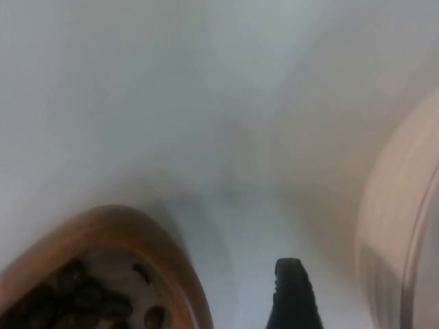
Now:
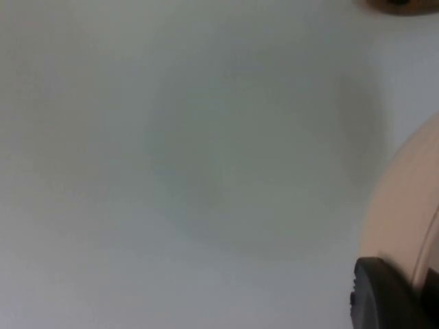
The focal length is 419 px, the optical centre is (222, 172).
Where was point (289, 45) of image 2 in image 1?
out of view
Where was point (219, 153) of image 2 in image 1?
out of view
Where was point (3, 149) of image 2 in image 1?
out of view
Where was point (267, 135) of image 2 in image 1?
out of view
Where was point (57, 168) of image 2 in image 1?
out of view
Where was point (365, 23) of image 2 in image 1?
out of view
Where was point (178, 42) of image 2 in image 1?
out of view
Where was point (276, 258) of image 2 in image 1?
out of view
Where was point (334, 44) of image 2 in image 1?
out of view
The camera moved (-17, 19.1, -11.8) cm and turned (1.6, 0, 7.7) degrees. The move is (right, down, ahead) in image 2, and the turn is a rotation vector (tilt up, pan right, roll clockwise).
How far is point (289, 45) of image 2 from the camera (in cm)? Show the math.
Match in image 1: out of view, so can't triangulate
Estimated depth ≈ 25.7 cm
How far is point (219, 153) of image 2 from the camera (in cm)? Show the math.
Match in image 1: out of view, so can't triangulate
Estimated depth ≈ 25.4 cm
